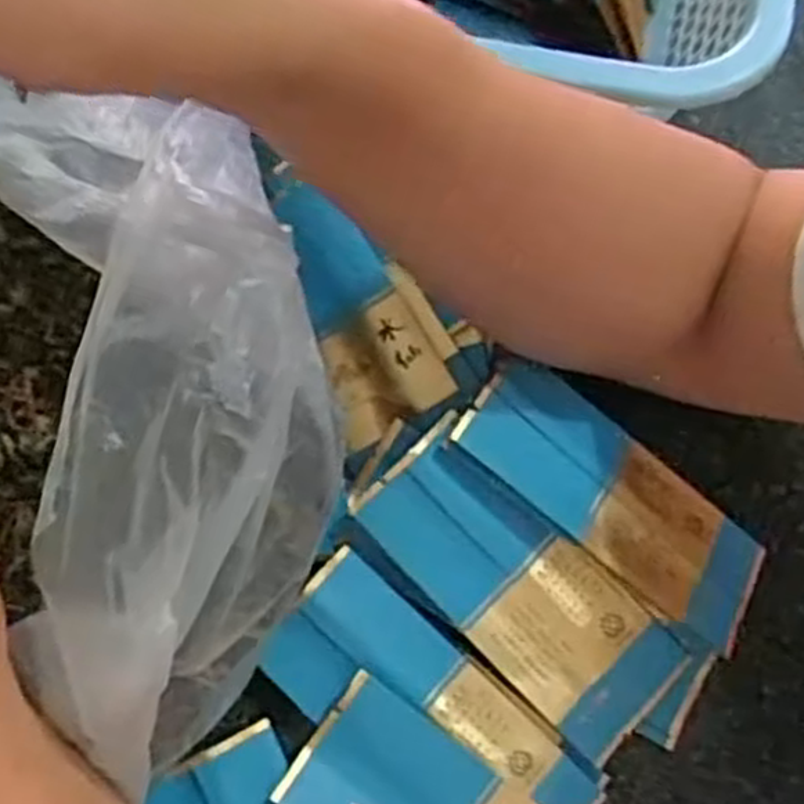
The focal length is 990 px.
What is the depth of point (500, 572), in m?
0.36
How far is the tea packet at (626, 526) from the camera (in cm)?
37.5
